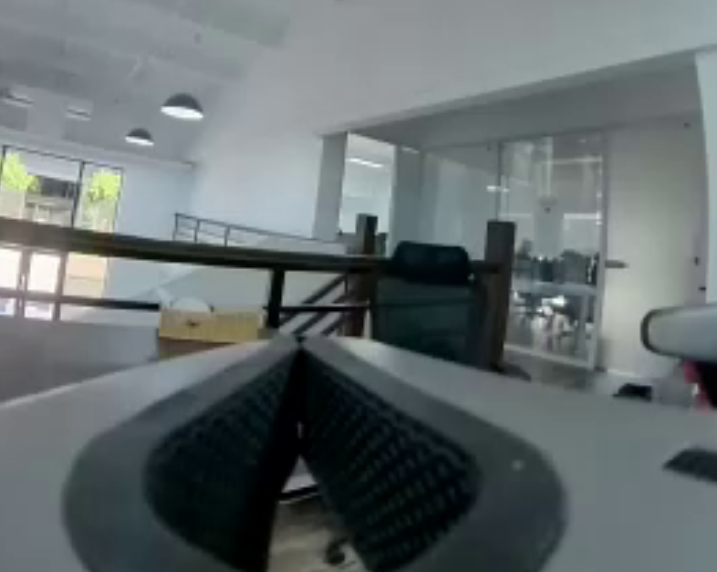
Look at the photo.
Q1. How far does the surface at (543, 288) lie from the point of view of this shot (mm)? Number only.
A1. 4810

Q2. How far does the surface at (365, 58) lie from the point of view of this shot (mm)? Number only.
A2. 3568

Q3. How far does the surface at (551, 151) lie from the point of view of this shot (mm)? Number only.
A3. 4435

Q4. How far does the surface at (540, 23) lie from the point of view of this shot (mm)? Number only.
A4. 2266

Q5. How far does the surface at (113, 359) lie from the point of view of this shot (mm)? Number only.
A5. 969

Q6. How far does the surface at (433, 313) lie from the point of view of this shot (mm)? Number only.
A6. 1891

